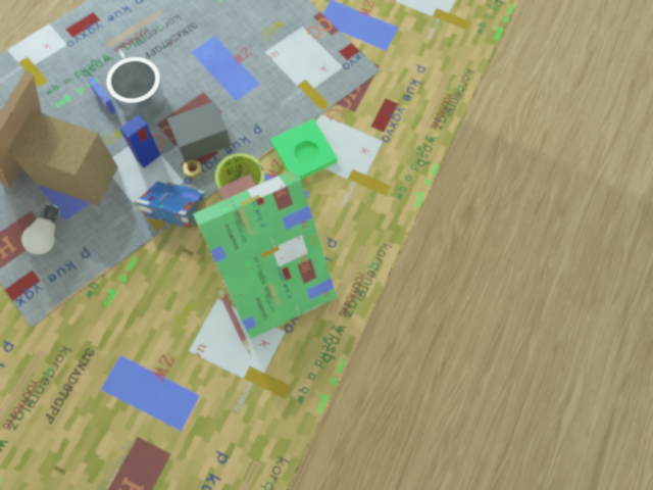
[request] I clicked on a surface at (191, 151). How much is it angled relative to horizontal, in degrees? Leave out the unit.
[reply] 90
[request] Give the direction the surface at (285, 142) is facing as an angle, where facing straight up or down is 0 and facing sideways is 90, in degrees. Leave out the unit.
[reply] 0
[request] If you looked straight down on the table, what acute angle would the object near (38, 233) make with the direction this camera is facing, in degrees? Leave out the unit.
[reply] 12
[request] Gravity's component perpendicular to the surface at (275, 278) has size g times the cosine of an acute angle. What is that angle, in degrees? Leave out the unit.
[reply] 58
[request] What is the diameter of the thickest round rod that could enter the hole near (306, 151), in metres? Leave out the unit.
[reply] 0.039
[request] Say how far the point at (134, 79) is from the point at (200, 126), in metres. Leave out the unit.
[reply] 0.156
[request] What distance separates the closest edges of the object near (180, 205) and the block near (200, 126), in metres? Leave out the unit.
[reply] 0.038
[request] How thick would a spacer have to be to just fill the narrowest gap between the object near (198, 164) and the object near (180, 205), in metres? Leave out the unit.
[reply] 0.015
